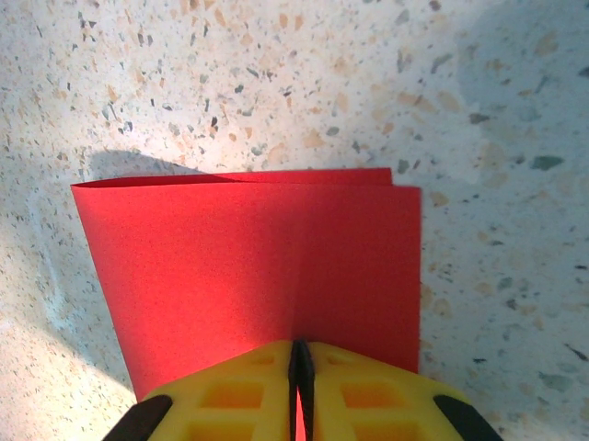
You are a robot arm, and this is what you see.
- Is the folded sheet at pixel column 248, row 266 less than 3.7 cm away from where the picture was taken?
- No.
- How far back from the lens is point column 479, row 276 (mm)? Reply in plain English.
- From the lens, point column 479, row 276 is about 64 mm away.
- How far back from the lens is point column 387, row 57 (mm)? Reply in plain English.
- Seen from the camera, point column 387, row 57 lies at a depth of 60 mm.
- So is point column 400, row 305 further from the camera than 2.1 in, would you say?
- Yes.
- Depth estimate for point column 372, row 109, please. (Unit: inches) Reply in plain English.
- Point column 372, row 109 has a depth from the camera of 2.5 in.
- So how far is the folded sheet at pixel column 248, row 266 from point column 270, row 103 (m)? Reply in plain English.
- In the real scene, the folded sheet at pixel column 248, row 266 and point column 270, row 103 are separated by 0.039 m, point to point.
